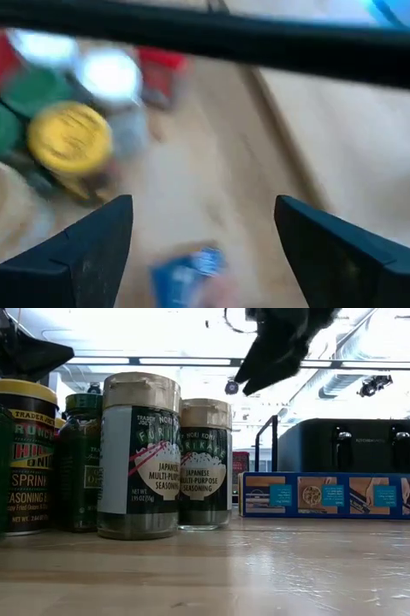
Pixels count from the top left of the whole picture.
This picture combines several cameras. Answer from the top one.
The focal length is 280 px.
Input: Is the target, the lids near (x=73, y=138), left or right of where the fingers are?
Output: left
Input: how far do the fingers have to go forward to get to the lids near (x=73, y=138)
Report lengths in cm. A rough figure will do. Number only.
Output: 8
